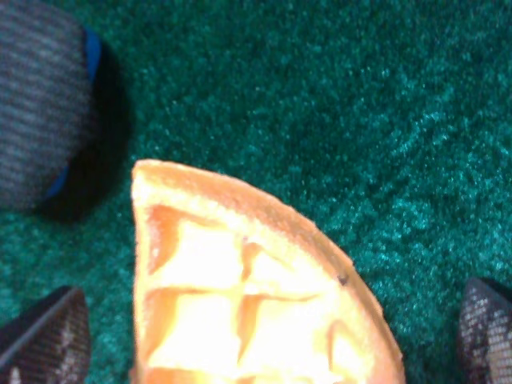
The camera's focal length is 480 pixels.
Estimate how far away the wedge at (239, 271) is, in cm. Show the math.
Physical size ≈ 6.0 cm
Endpoints: (135, 271), (356, 271)
Apparent size = 356 − 135 = 221 px
Depth = focal length × physical size / apparent size = 480 × 6.0 / 221 = 13.0 cm
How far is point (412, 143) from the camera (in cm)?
15.4
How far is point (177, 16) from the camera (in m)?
0.148
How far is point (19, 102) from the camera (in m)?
0.125
